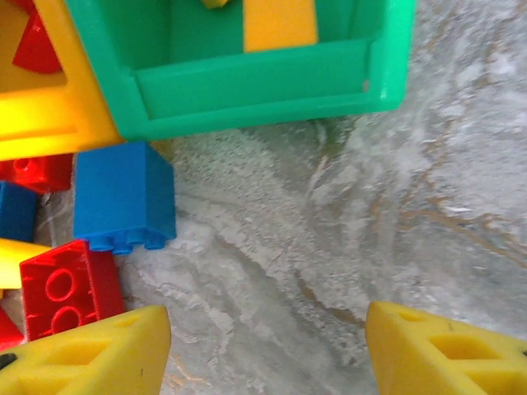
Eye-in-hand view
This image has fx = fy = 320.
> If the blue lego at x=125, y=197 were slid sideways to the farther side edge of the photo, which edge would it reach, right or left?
right
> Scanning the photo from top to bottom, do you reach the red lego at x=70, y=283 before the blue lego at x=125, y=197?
no
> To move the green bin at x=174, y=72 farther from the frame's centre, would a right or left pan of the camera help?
right
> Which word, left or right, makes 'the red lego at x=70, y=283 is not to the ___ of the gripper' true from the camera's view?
right
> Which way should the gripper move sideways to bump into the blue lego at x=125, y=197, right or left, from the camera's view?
left
